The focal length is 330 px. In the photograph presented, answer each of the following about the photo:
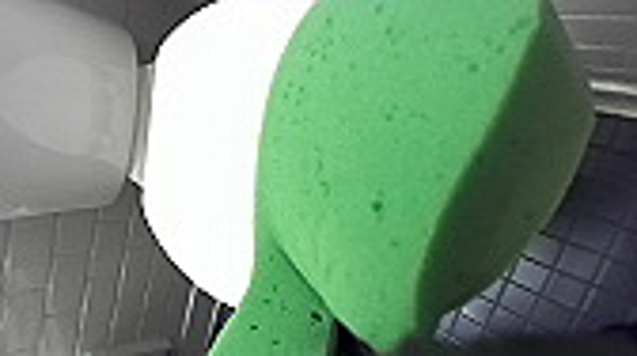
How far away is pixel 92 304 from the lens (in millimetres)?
865

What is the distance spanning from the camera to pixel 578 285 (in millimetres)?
533

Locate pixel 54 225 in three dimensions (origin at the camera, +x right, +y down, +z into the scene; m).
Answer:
(-0.569, 0.099, 0.735)

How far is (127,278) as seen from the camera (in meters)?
0.911

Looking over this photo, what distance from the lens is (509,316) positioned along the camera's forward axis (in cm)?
59.4

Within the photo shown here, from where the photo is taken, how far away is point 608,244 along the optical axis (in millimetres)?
506

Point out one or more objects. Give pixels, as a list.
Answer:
- sponge (407, 160)

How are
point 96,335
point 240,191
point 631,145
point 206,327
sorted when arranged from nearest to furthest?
point 240,191 < point 631,145 < point 96,335 < point 206,327

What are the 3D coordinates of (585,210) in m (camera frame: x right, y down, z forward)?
(0.441, 0.047, 0.524)

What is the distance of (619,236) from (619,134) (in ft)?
0.512

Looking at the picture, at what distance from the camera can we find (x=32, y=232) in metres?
0.707

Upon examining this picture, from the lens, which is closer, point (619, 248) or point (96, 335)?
point (619, 248)

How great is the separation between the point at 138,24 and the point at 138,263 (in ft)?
2.031

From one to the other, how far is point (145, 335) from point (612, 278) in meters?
1.153

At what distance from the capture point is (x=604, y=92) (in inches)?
19.46

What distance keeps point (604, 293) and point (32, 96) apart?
914 millimetres

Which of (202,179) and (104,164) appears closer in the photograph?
(202,179)

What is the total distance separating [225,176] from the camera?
1.183 feet
